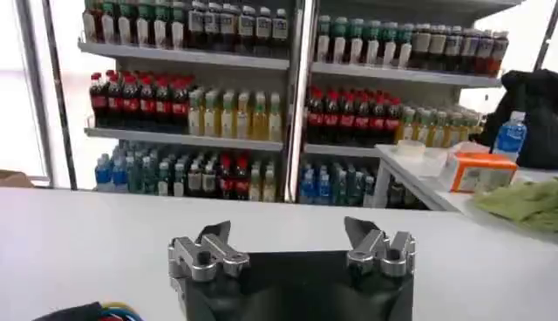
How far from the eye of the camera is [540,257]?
0.486m

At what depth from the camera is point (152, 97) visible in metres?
1.261

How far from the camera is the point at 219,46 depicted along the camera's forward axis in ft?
4.081

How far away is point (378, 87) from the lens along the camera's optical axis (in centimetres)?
154.6

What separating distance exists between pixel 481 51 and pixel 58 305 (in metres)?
1.614

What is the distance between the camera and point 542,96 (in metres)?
1.079

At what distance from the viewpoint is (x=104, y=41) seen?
1.221m

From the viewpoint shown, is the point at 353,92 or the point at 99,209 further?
the point at 353,92

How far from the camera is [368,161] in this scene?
1541 millimetres

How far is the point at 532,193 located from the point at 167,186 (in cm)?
131.6

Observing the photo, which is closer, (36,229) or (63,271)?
(63,271)

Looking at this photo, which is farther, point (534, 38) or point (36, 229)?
point (534, 38)

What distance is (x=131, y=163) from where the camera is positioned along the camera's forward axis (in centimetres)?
131.9

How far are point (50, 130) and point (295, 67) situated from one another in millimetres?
1802

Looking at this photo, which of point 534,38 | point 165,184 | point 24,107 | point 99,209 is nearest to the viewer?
point 99,209

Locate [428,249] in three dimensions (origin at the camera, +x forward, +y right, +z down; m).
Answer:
(0.480, 0.245, 0.141)

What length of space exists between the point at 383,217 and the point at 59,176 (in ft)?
7.499

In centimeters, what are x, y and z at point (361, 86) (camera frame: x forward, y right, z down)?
(153.2, 42.0, -41.9)

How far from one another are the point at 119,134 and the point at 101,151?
0.892 m

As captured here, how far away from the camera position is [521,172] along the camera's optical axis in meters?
0.970

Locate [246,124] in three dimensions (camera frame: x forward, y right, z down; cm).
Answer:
(129.7, -16.3, -18.6)

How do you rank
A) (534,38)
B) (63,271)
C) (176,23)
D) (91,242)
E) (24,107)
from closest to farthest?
(63,271)
(91,242)
(176,23)
(534,38)
(24,107)

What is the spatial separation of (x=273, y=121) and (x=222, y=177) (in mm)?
353
